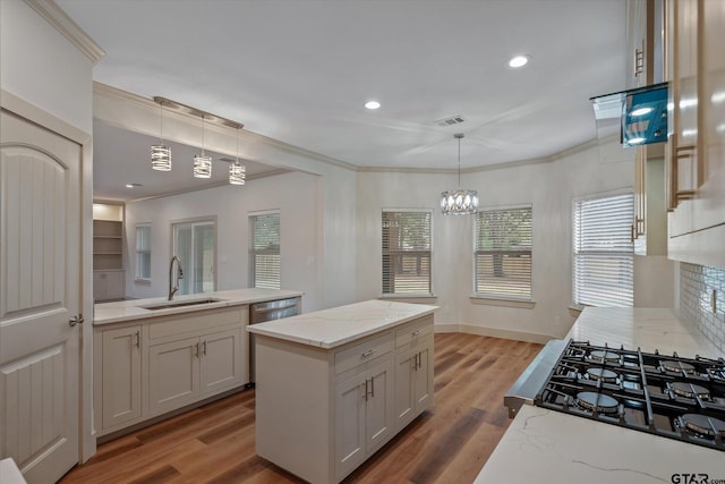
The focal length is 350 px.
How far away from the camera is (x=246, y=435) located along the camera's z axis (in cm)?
262

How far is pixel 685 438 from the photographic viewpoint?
32.4 inches

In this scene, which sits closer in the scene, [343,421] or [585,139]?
[343,421]

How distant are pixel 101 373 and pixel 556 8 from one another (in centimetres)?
365

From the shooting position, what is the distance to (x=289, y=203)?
216 inches

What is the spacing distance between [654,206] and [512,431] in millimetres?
1420

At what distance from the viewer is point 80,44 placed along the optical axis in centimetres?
219

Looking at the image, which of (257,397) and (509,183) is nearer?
(257,397)

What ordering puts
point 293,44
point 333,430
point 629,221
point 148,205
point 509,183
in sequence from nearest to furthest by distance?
point 333,430, point 293,44, point 629,221, point 509,183, point 148,205

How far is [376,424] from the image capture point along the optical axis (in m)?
2.28

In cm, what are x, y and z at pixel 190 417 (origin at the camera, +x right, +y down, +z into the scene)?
(-140, 144, 290)

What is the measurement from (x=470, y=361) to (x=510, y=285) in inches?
62.0

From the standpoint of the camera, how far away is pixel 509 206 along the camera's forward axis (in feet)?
17.4

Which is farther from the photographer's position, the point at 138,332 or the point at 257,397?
the point at 138,332

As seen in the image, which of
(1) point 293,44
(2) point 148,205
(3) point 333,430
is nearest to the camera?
(3) point 333,430

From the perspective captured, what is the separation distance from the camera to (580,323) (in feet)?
7.42

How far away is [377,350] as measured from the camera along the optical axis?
229cm

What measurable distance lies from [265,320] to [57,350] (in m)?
1.69

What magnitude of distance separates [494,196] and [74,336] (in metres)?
5.17

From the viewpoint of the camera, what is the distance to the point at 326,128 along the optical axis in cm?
386

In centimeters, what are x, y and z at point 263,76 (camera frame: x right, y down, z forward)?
(-75, -126, 270)

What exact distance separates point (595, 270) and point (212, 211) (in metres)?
6.23

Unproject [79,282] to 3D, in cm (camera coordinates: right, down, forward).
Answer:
(-182, 26, 228)
